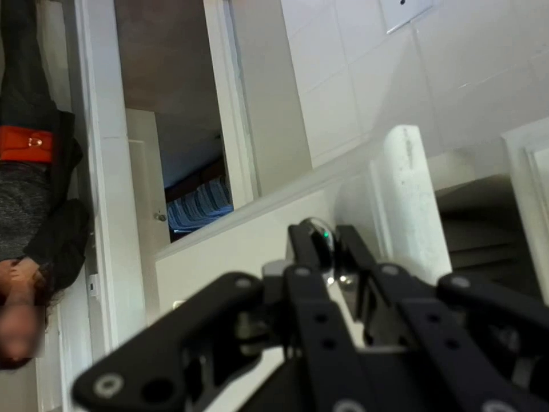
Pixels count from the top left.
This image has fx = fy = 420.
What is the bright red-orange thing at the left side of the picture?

It looks like a small bag or pouch worn against dark clothing.

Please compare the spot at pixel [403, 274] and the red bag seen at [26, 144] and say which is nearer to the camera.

spot at pixel [403, 274]

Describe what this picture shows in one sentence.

A black gripper is in front of an open white drawer or door in a tiled room, with a person standing off to the left and a doorway behind.

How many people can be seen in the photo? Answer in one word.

One

